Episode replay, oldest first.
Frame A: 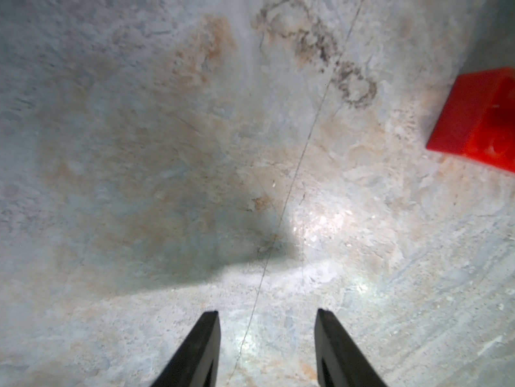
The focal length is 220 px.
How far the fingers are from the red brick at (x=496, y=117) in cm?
~12.2 centimeters
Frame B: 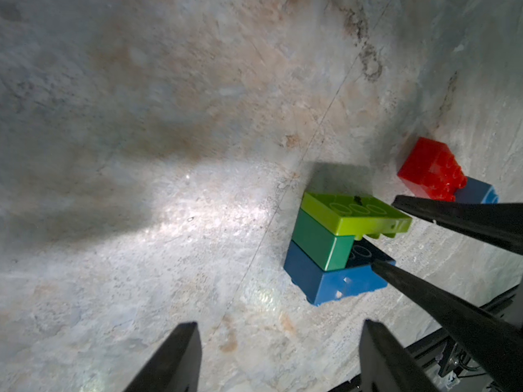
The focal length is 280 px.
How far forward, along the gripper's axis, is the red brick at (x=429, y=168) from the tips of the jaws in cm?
~10.8 centimeters
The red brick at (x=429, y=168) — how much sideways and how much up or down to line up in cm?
right: 10.1 centimeters, up: 0.8 centimeters
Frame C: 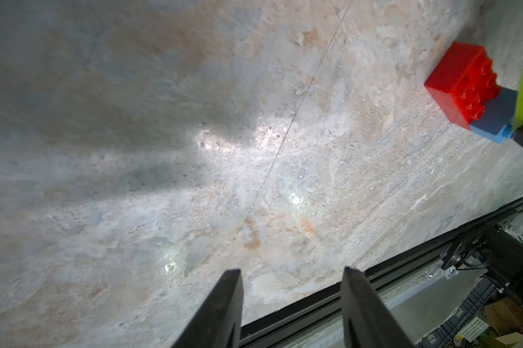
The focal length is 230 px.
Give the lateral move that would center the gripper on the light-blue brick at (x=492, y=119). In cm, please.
right: 14.0 centimeters
